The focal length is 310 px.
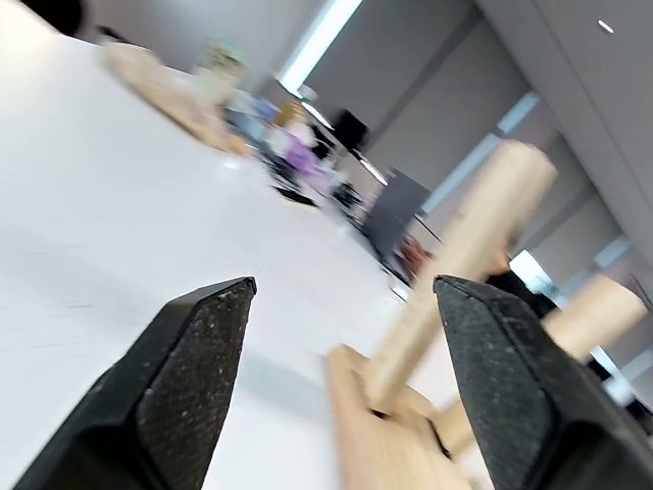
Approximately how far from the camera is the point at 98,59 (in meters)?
0.43

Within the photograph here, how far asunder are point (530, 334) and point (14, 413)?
0.542ft

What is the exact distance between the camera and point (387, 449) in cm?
21.3

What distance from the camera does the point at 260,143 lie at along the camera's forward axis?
0.84 m

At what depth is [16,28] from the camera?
0.32m

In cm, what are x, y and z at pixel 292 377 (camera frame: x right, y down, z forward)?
(-3.4, 8.4, 23.3)

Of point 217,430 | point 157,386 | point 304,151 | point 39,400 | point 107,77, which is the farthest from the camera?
point 304,151

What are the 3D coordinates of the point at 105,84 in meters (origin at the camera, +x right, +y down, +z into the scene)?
(-0.290, -0.227, 0.387)

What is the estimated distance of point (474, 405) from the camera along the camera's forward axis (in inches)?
2.90

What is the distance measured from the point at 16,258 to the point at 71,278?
2.4 centimetres

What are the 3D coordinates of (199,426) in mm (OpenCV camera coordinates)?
(-29, 34, 66)

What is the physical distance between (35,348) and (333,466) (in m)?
0.17

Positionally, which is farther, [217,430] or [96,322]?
[96,322]

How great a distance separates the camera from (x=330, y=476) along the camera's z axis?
0.19 meters

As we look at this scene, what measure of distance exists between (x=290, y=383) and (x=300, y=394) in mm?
11

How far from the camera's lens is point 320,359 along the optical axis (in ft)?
0.92

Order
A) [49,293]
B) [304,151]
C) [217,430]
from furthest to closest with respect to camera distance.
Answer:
[304,151] > [49,293] > [217,430]

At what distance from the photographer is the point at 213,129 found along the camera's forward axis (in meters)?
0.51

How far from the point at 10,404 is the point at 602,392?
0.572ft

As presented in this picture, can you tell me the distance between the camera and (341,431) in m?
0.22

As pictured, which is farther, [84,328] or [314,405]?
[314,405]

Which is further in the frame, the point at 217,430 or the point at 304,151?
the point at 304,151

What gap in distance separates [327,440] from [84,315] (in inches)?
6.40
